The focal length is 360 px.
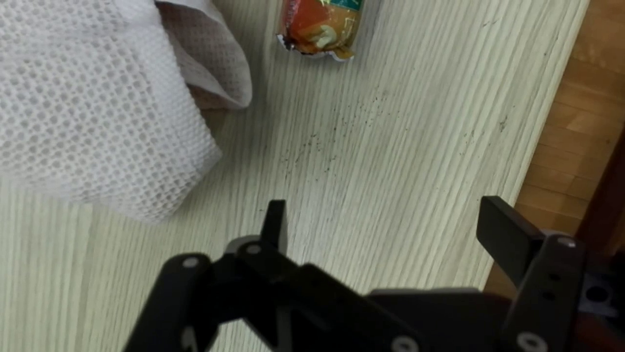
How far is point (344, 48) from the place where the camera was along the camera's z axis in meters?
0.204

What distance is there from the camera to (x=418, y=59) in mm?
223

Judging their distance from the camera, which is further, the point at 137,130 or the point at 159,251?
the point at 159,251

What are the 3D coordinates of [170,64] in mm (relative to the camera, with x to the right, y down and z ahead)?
(-71, -52, 174)

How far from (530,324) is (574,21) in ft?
0.746

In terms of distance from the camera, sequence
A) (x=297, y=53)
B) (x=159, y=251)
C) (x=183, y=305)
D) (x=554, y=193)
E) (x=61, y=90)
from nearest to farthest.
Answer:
1. (x=183, y=305)
2. (x=61, y=90)
3. (x=297, y=53)
4. (x=159, y=251)
5. (x=554, y=193)

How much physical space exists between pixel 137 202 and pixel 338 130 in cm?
12.5

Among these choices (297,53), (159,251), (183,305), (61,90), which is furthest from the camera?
(159,251)

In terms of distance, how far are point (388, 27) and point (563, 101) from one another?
3.356 feet

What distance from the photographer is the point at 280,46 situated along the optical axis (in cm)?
21.5

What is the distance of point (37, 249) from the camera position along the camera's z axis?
0.776ft

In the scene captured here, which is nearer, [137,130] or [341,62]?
[137,130]

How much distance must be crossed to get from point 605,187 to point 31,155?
1307mm

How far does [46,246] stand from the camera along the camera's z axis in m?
0.237

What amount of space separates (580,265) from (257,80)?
0.600 feet

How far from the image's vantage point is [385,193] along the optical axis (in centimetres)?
24.3

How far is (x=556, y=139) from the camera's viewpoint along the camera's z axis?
1.027 meters

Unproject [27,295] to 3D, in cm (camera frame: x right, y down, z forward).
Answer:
(-19.8, 8.4, 24.4)

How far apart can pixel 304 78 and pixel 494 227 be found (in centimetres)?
13.7

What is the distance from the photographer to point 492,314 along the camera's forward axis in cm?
8.5

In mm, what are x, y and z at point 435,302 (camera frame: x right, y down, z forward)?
(30, 33, 89)

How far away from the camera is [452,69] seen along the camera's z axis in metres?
0.225

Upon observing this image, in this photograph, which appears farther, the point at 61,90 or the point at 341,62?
the point at 341,62
